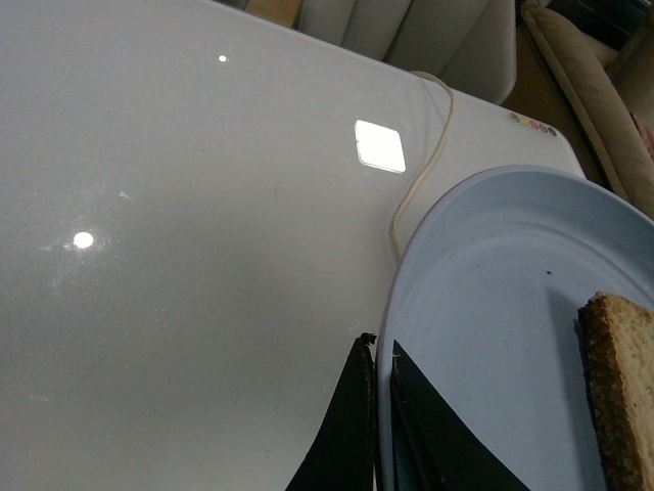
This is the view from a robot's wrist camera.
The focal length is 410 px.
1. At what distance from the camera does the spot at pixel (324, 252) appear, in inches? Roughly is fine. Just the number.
17
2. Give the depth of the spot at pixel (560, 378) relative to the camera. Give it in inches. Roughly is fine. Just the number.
5
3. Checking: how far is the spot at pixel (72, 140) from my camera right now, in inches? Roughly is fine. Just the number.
15
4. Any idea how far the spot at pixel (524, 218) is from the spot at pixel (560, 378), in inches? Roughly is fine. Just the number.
2
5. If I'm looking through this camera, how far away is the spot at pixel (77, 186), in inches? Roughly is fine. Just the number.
14
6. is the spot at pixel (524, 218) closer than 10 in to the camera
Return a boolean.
true
